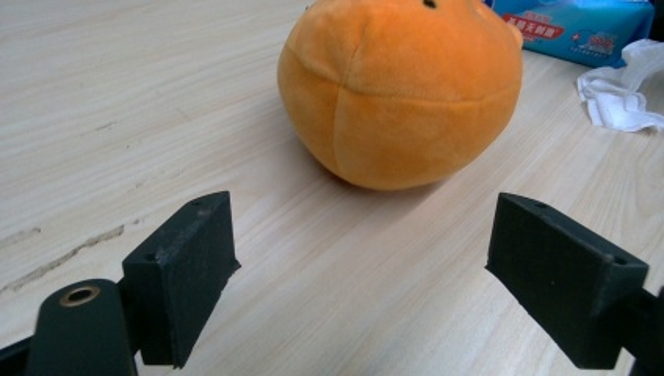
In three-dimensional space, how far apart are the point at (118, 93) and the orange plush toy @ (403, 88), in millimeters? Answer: approximately 210 millimeters
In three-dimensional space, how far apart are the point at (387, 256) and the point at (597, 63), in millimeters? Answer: approximately 343 millimeters
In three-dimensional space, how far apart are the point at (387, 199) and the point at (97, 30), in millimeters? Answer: approximately 288 millimeters
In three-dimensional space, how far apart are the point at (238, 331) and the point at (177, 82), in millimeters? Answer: approximately 195 millimeters
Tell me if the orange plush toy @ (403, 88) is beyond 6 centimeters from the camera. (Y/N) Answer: Y
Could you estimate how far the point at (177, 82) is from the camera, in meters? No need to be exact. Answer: approximately 0.26 meters
